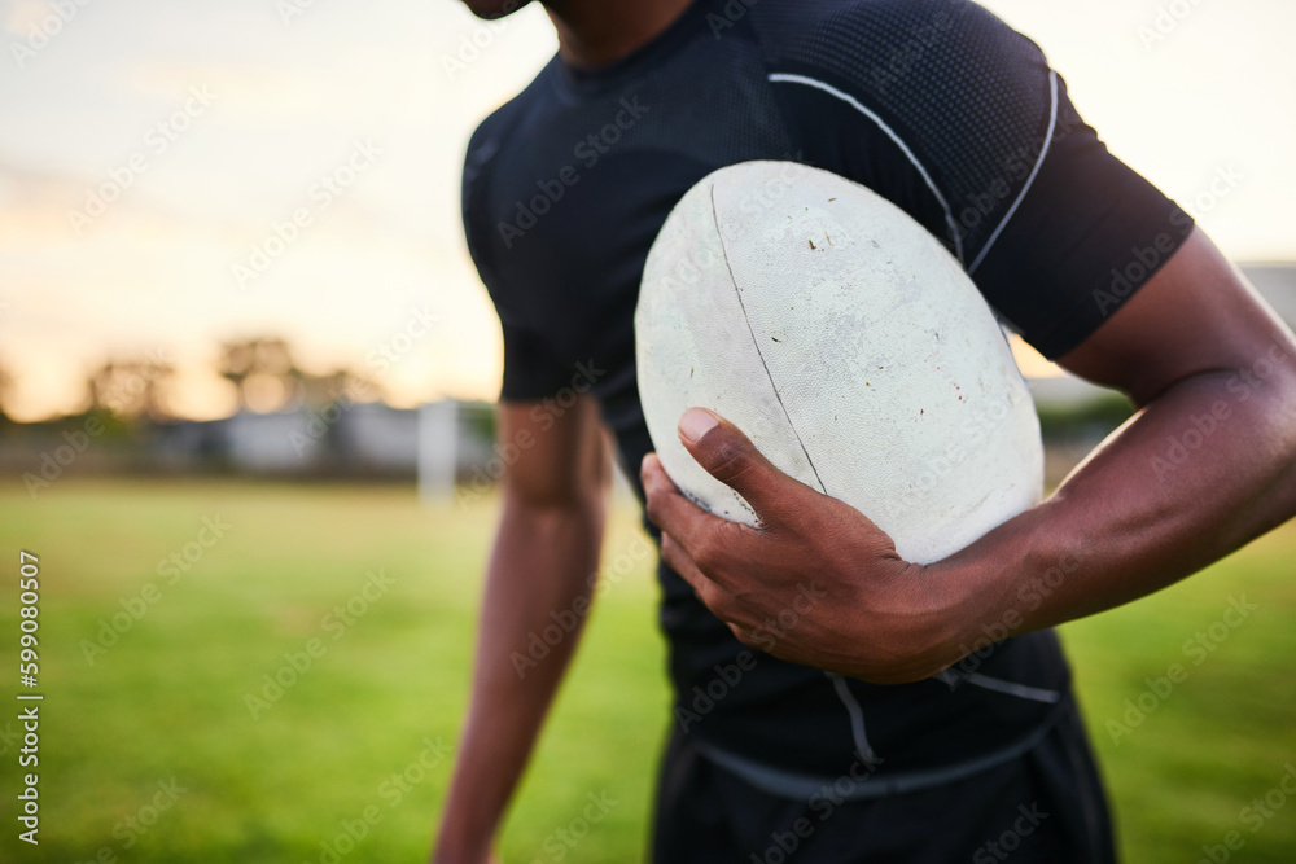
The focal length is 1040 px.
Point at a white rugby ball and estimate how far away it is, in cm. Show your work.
Position in the image: (833, 356)
Endpoints: (666, 224), (1032, 504)
Span in pixels = sqrt((1032 - 666)^2 + (504 - 224)^2) = 461 px
True span ≈ 25.5 cm
Distance = focal length * true span / span in pixels = 1040 * 25.5 / 461 = 57.5 cm
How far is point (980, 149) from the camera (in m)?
0.538
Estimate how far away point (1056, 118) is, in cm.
53.7
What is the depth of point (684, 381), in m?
0.606
